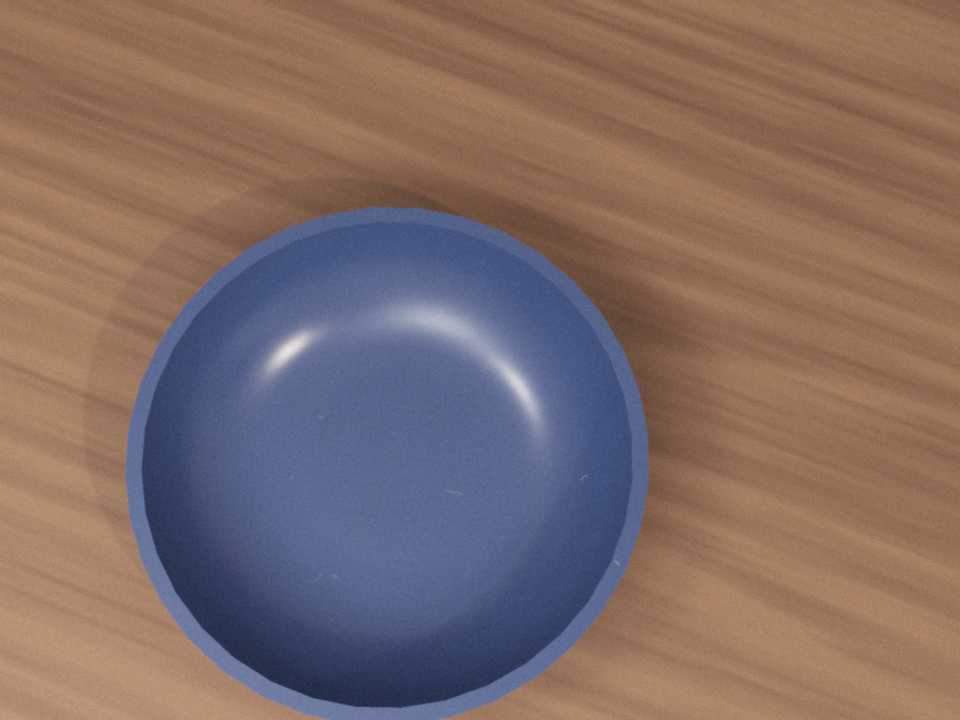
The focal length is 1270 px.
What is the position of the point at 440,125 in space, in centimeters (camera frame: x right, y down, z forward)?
(-0.9, -5.1, 27.7)

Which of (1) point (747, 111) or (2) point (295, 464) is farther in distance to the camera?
(1) point (747, 111)

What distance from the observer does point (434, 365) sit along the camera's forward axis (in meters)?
0.26

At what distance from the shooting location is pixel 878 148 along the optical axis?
0.905 ft

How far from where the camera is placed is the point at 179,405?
0.25 m

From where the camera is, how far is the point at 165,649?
0.25m

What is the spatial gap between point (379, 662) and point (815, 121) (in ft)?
0.48

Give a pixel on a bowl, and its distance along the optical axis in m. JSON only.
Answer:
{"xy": [387, 465], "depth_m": 0.255}

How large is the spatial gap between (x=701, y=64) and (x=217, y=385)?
0.13 meters

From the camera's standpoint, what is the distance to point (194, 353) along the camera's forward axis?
0.25 metres

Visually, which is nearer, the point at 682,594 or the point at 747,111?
the point at 682,594

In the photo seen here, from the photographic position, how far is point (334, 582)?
0.25m

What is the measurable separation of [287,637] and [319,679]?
12 millimetres

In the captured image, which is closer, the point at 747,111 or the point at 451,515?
the point at 451,515

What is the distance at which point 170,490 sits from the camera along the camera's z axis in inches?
9.53

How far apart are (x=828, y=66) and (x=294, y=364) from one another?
13.4 centimetres

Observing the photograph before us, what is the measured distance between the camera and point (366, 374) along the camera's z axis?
0.26 metres

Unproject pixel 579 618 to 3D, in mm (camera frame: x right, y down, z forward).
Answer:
(18, 47, 229)
